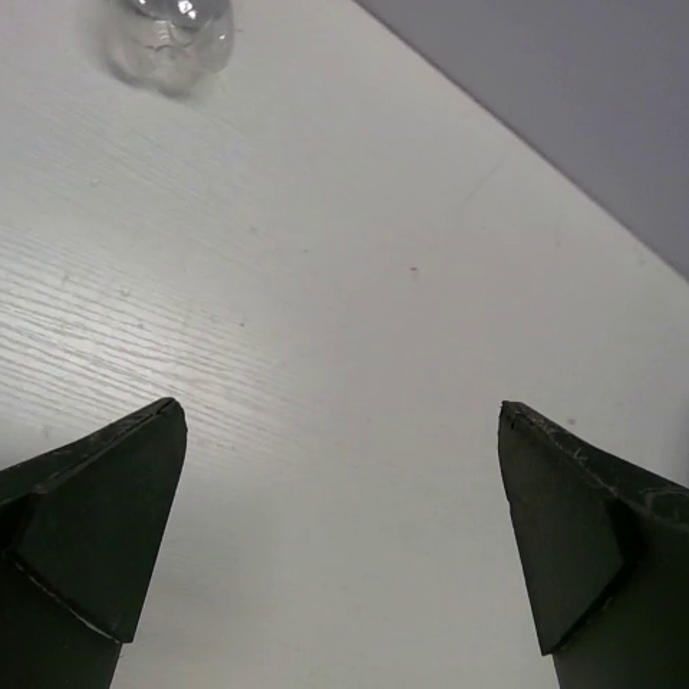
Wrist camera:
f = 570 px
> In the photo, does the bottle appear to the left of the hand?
Yes.
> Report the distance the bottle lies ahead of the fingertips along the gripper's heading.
Roughly 0.254 meters.
